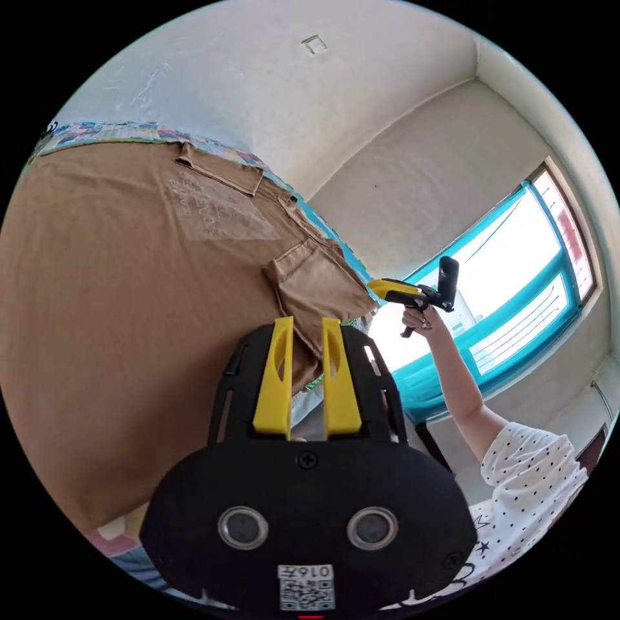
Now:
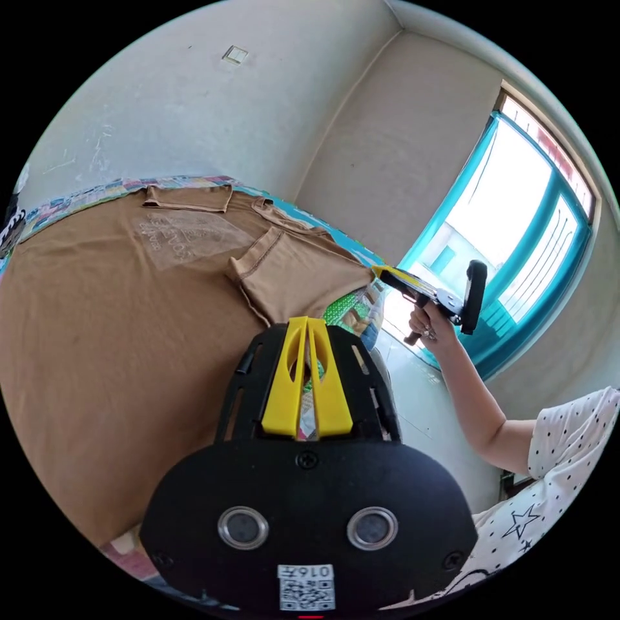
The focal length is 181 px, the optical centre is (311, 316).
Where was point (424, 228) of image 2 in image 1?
[421, 265]
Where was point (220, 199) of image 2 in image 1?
[250, 181]
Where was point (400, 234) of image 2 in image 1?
[396, 264]
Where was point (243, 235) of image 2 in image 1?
[268, 227]
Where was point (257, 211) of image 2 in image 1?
[282, 205]
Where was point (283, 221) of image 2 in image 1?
[303, 224]
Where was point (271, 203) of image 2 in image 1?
[295, 201]
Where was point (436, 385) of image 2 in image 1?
hidden
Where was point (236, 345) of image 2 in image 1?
hidden
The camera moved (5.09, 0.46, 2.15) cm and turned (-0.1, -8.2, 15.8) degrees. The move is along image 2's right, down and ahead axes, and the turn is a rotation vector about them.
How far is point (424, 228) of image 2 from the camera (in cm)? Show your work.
In image 1: (421, 265)
Lens distortion: too large to triangulate
Depth by eye ≈ 110.1 cm
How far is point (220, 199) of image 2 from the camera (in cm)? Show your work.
In image 1: (250, 181)
Lens distortion: too large to triangulate
Depth by eye ≈ 41.8 cm
